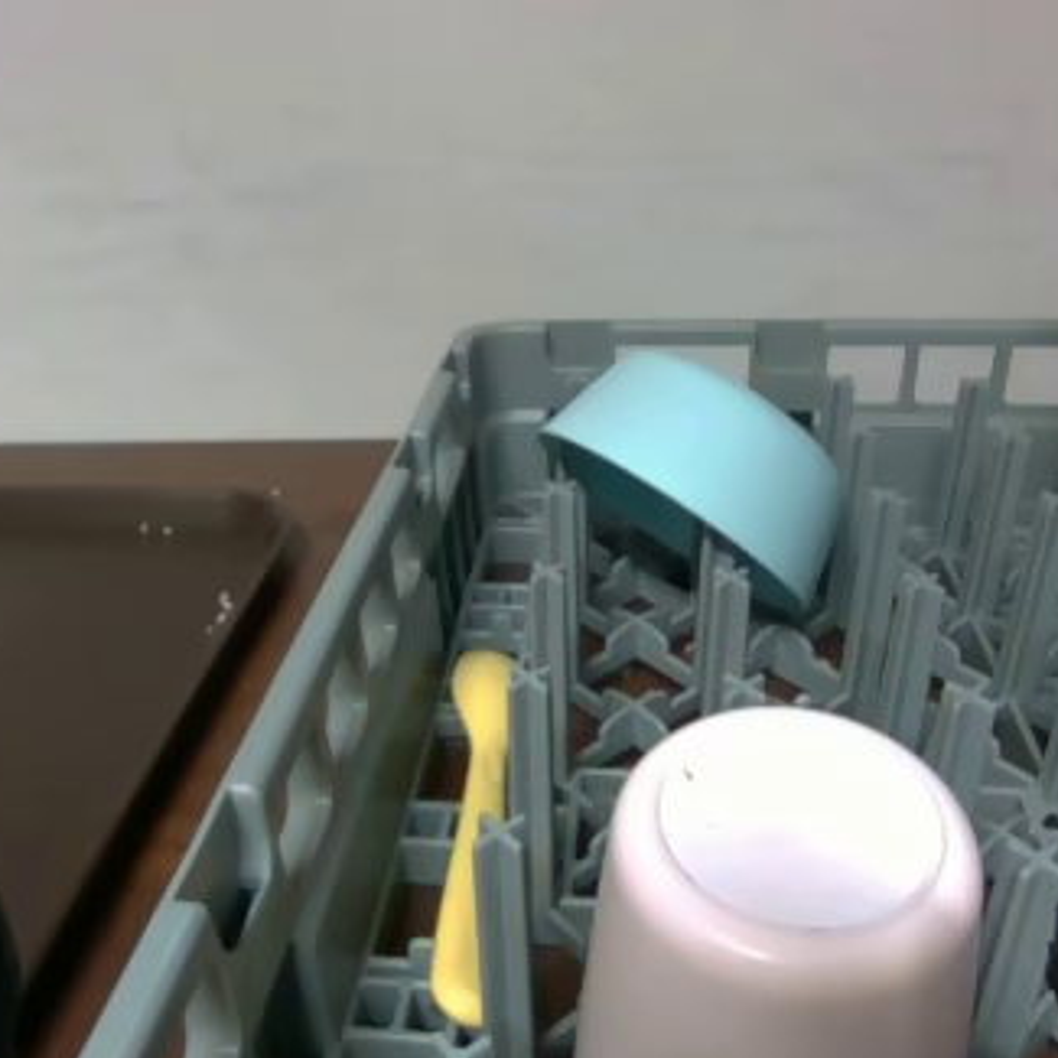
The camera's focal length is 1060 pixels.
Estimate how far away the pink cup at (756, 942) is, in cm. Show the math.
Real span: about 5.9 cm
Edge pixels: (595, 933), (975, 955)
Apparent span = sqrt((975 - 595)^2 + (955 - 933)^2) = 381 px
Distance = focal length * real span / apparent span = 1060 * 5.9 / 381 = 16.4 cm
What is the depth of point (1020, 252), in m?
0.554
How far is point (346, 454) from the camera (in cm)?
61.4
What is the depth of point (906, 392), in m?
0.482
